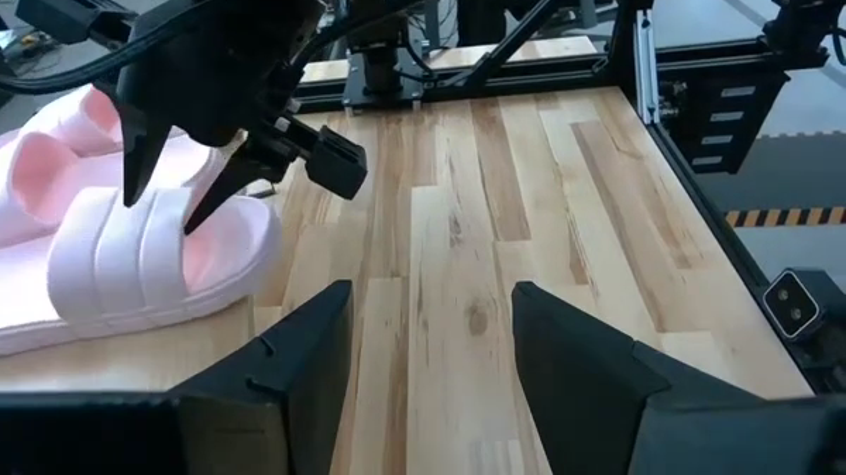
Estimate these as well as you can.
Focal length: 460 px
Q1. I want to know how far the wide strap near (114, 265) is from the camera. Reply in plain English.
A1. The range from the camera to the wide strap near (114, 265) is 26.2 cm.

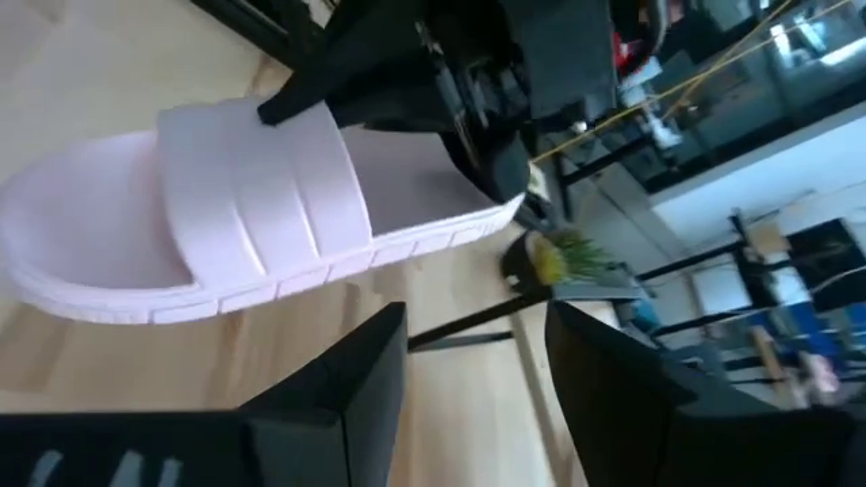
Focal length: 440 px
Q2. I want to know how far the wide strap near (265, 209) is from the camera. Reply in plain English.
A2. The range from the camera to the wide strap near (265, 209) is 17.5 cm.

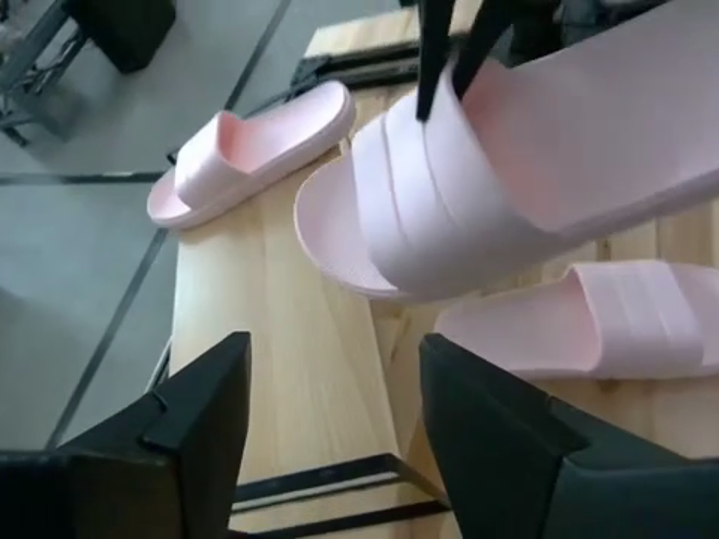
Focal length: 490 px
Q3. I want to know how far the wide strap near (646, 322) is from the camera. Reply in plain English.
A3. The range from the camera to the wide strap near (646, 322) is 37.1 cm.

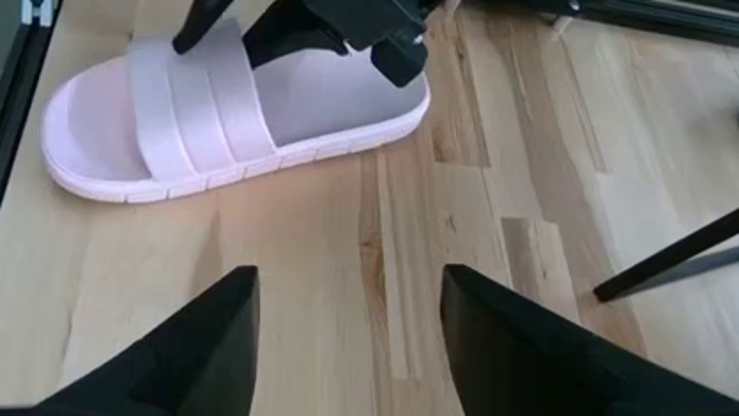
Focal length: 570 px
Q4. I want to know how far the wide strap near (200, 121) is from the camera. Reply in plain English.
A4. The range from the camera to the wide strap near (200, 121) is 32.1 cm.

